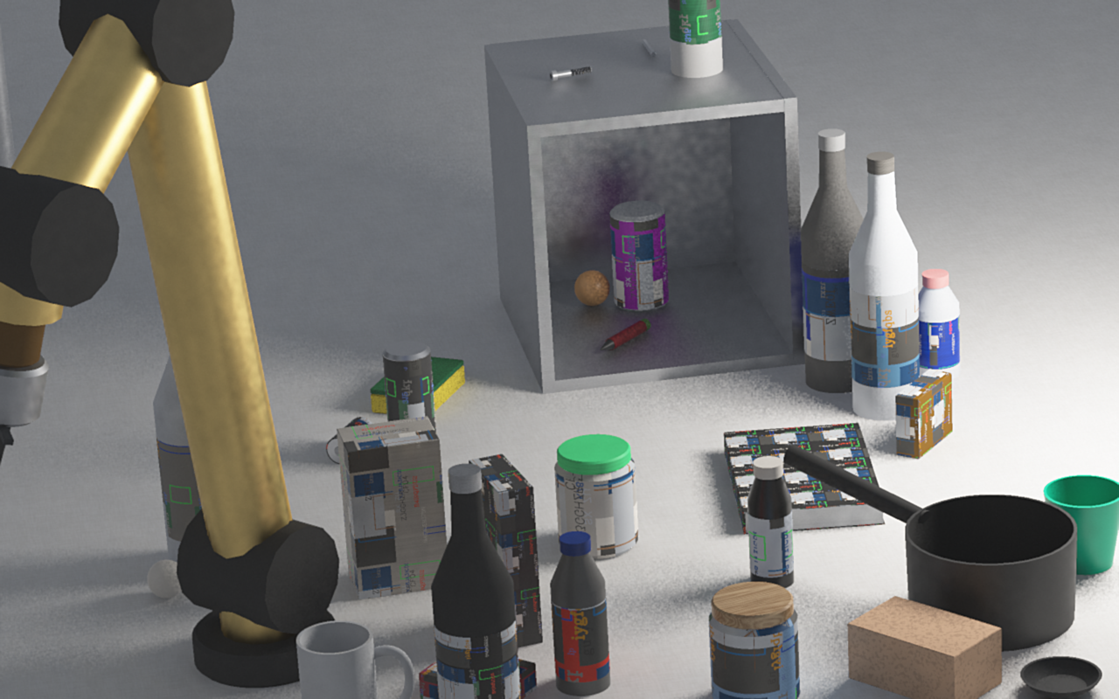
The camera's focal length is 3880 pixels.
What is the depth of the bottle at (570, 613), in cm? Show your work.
True size ≈ 5.3 cm
Opposite edges: (551, 615), (606, 612)
Size in pixels = √((606 − 551)² + (615 − 612)²) = 55 px
Depth = focal length × true size / size in pixels = 3880 × 5.3 / 55 = 373.9 cm
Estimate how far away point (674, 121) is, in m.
4.382
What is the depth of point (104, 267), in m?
3.426
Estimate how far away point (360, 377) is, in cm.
455.4
